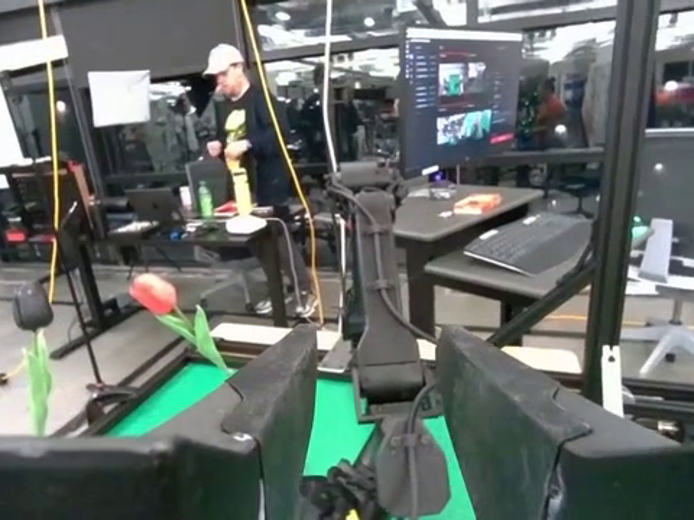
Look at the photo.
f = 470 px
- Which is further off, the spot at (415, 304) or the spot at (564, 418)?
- the spot at (415, 304)
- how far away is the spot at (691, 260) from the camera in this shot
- 6.2 ft
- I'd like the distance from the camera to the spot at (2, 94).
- 12.0 ft
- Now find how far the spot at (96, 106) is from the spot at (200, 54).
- 2.7 ft
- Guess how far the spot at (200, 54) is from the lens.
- 11.2 ft
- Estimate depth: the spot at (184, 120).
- 11.9 ft
